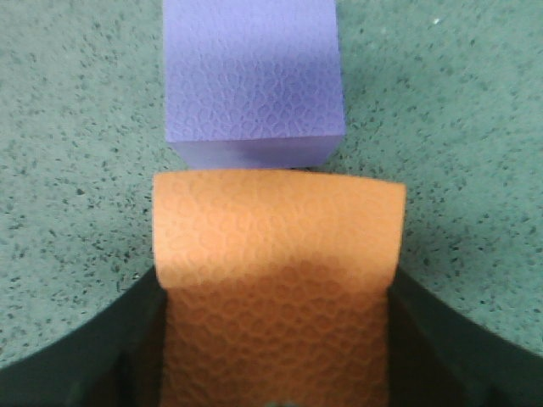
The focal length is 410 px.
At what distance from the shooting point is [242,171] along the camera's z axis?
0.096 meters

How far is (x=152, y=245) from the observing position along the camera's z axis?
190mm

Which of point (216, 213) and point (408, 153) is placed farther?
point (408, 153)

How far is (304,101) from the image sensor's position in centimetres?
13.9

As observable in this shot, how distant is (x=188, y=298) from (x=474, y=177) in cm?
15.7

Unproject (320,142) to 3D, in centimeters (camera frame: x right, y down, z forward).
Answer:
(1.7, -1.5, 14.6)

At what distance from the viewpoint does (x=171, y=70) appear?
5.55 inches

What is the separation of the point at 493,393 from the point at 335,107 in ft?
0.315

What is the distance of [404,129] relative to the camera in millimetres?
200

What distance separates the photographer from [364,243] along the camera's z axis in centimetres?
9.7

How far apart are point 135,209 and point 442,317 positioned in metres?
0.147

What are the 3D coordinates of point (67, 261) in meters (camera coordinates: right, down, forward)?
(-0.092, 0.035, 0.189)

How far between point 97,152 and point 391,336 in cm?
15.8

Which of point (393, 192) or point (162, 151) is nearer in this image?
point (393, 192)

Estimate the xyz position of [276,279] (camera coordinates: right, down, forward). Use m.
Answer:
(0.001, 0.022, 0.095)

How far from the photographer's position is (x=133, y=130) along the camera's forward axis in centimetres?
19.8

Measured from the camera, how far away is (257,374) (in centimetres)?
9.3

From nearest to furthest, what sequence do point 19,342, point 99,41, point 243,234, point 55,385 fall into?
point 55,385 < point 243,234 < point 19,342 < point 99,41

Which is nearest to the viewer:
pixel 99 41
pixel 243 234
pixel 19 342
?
pixel 243 234

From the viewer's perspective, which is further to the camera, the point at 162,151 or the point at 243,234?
the point at 162,151

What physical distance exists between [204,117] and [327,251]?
6.7 centimetres

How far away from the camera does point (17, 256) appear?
18.9 centimetres

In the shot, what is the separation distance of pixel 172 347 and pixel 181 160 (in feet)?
0.379
